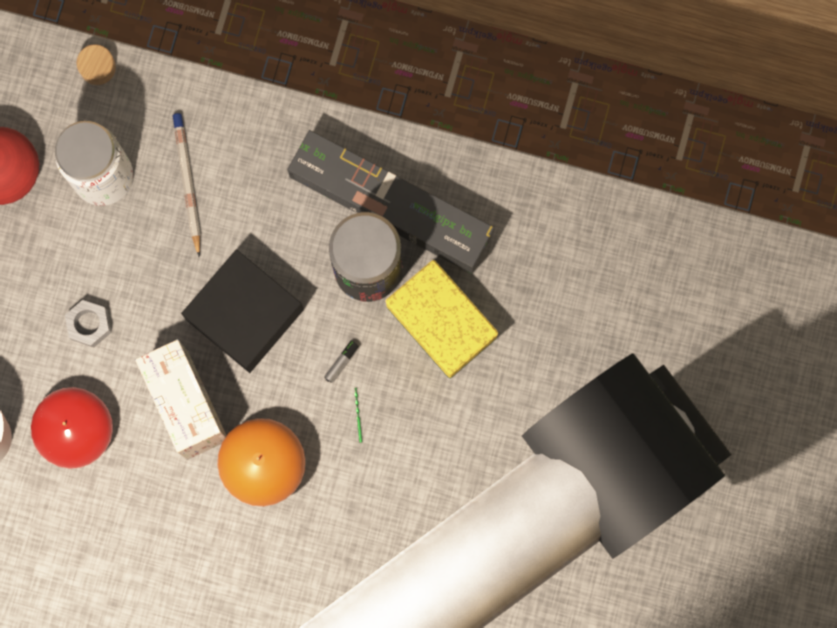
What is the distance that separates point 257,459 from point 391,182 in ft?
0.974

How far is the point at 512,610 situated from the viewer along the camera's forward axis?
2107 millimetres

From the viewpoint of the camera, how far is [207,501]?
83.58 inches

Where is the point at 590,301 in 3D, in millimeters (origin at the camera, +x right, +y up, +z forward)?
(166, 12, 2149)

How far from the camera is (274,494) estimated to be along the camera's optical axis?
2065 millimetres

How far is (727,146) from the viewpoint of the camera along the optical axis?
3.030 meters

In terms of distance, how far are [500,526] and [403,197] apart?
741 millimetres

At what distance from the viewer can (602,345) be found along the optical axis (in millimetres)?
2143

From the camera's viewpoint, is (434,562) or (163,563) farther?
(163,563)

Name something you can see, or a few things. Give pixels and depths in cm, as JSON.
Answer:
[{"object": "box", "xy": [391, 201], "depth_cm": 212.3}, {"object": "can", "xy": [365, 256], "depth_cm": 203.2}]

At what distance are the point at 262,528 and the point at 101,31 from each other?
1143 mm

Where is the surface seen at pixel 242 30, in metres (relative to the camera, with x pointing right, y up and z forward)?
(-0.241, 0.387, 3.055)

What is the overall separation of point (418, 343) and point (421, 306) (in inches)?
1.81

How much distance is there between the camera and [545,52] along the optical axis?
305.0 centimetres

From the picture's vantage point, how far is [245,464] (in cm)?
205.4

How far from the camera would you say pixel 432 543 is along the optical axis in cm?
144.2
